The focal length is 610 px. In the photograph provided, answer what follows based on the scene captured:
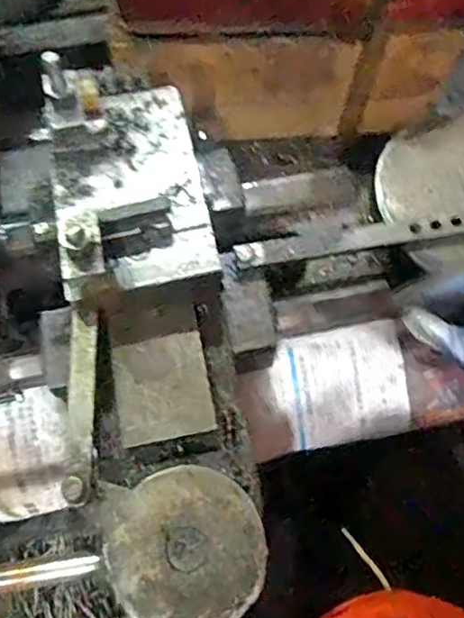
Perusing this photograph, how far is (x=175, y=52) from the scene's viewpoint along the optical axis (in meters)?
0.59

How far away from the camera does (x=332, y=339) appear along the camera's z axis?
1.924ft

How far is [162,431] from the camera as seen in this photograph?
431 mm

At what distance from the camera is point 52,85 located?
0.43 meters

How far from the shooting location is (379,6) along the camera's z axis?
1.801 feet

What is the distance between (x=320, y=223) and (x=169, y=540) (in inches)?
12.28

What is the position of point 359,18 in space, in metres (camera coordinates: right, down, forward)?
(0.120, -0.274, 0.557)

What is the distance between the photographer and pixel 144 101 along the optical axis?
19.36 inches

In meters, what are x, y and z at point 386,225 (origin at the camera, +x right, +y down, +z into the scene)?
(0.131, -0.072, 0.514)

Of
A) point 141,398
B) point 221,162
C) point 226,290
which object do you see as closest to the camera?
point 141,398

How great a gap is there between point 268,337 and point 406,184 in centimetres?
18.7

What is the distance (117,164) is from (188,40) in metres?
0.18

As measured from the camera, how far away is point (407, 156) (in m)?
0.54

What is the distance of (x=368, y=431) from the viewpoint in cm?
58.5

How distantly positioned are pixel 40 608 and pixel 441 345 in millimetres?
1041

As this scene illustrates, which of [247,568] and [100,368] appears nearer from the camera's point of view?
[247,568]

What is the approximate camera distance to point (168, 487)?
1.342 feet

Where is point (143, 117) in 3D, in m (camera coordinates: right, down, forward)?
(-0.073, -0.159, 0.489)

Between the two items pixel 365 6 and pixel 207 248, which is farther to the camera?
pixel 365 6

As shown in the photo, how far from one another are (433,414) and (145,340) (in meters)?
0.31

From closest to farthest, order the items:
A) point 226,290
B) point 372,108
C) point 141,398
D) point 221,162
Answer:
point 141,398
point 226,290
point 221,162
point 372,108

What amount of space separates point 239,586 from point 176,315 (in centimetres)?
19.0

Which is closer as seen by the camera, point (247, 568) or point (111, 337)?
point (247, 568)
